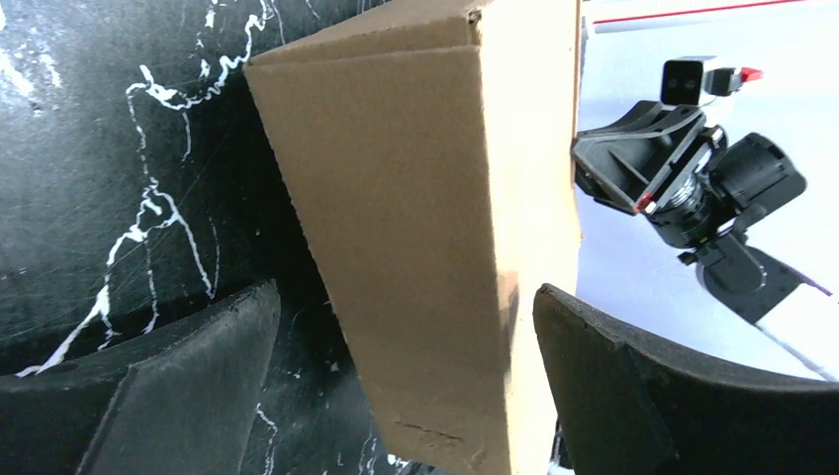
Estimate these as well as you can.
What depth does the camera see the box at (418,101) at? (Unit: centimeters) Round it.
About 10 cm from the camera.
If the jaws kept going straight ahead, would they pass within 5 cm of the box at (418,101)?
no
